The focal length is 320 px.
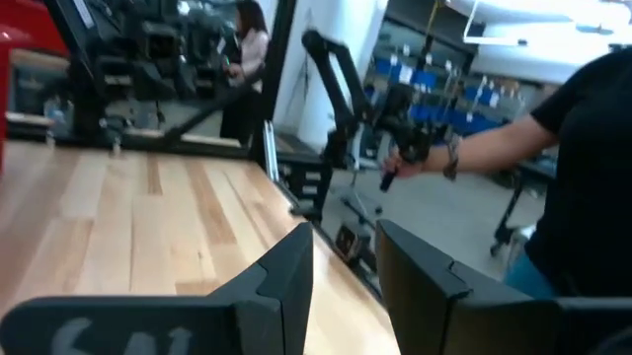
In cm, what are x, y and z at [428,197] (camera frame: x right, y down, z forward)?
(119.6, 18.8, 348.3)

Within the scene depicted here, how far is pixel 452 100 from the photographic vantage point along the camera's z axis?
4827 mm

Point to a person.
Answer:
(583, 169)

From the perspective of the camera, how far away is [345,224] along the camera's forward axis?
0.488 meters

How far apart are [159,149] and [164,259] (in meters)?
0.408

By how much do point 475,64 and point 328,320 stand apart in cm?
528.3

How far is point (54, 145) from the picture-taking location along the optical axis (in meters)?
0.617

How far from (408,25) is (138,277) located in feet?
16.478

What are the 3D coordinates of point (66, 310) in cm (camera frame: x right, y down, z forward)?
(-2.7, 1.4, 3.4)

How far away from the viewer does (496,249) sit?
256.0cm

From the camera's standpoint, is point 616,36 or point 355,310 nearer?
point 355,310

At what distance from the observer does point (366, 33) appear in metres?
3.817

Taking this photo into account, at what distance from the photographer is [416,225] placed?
2675 mm

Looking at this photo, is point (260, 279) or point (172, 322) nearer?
point (172, 322)

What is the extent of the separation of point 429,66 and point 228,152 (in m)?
4.631

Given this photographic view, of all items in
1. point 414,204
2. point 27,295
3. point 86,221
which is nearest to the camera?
point 27,295

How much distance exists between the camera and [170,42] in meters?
0.547

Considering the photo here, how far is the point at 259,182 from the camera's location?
27.49 inches
